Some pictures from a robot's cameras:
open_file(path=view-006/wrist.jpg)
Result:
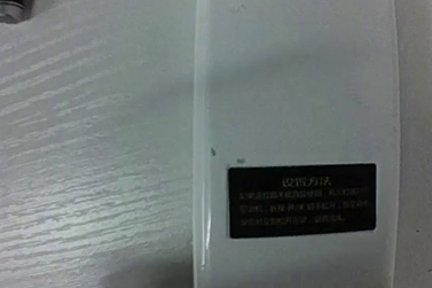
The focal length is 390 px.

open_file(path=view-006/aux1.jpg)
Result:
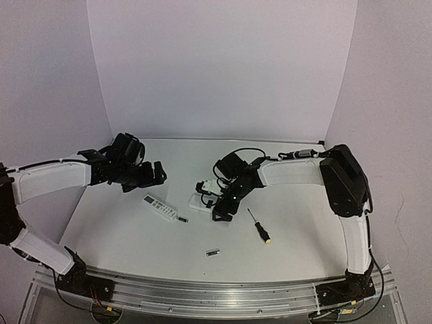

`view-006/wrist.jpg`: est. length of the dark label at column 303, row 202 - 3.7 cm.
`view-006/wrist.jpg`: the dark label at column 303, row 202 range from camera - 9.3 cm.
